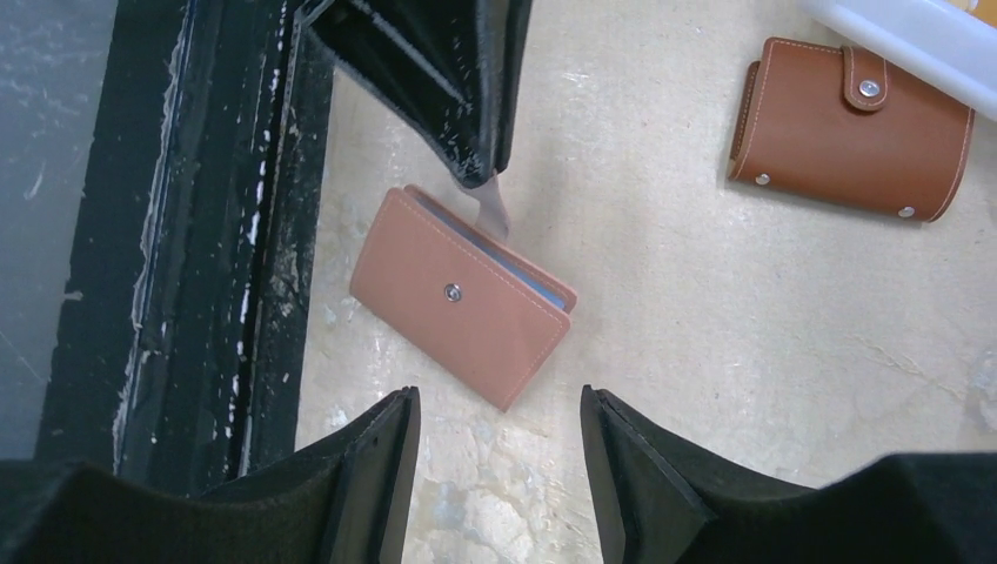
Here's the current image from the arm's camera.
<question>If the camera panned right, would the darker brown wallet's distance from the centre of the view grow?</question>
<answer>No</answer>
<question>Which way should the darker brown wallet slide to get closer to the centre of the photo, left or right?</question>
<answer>Left</answer>
